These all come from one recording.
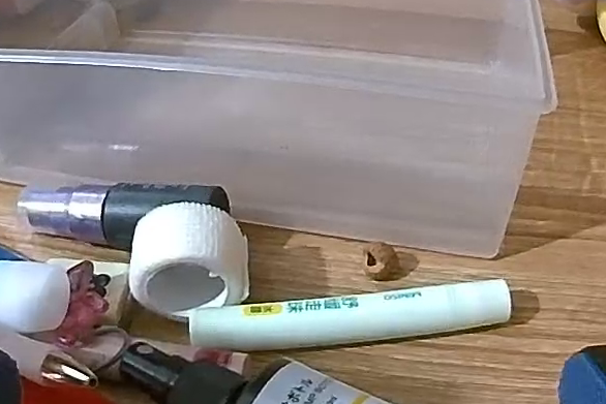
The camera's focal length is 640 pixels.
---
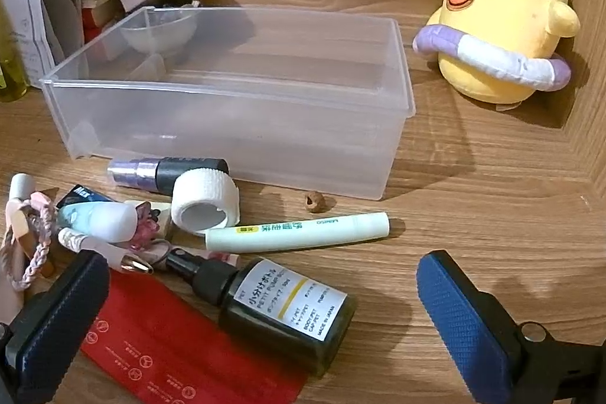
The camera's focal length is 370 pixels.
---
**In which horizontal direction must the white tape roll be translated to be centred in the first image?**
right

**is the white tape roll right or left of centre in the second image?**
left

